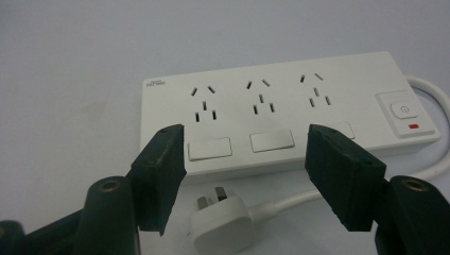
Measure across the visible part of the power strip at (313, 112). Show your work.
Real size ≈ 21.1 cm
Edge pixels: (141, 134), (418, 99)
Apparent size = √((418 - 141)² + (134 - 99)²) = 279 px
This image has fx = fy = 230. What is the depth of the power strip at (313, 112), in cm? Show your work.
Distance = focal length · real size / apparent size = 230 · 21.1 / 279 = 17.4 cm
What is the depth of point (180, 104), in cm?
17.7
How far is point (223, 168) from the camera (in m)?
0.15
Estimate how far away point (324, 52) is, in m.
0.23
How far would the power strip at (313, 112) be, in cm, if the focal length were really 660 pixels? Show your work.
Distance = focal length · real size / apparent size = 660 · 21.1 / 279 = 49.9 cm
